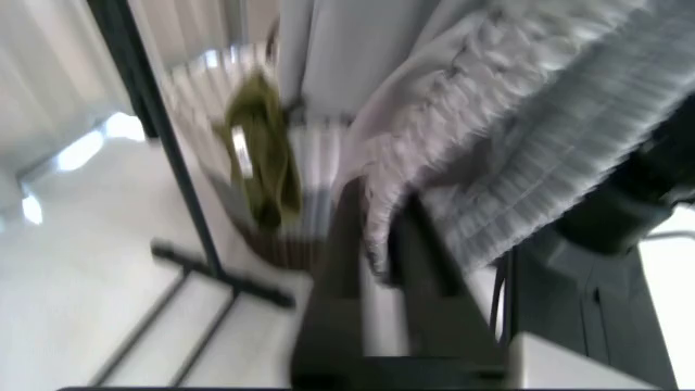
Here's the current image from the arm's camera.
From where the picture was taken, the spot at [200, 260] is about 91.1cm away.
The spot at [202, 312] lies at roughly 83.6cm from the camera.
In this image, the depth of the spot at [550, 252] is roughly 37.3cm.
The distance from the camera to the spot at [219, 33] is 160.8cm.
